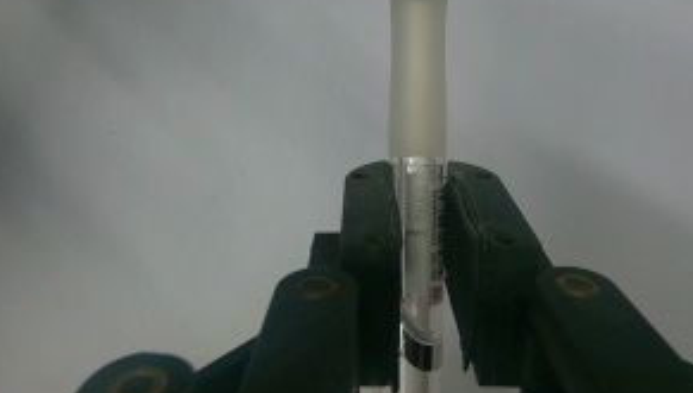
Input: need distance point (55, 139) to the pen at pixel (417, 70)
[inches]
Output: 6.7 in.
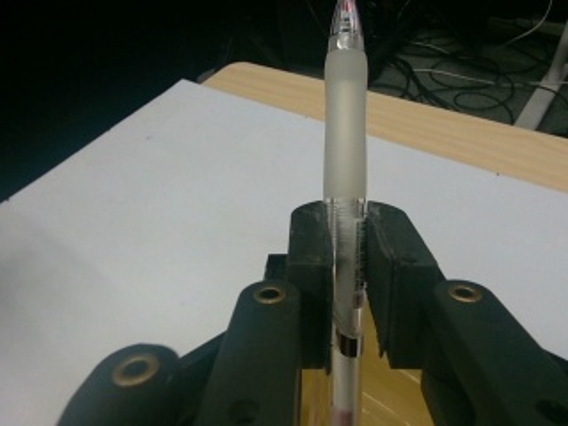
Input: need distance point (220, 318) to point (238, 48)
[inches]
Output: 49.8 in.
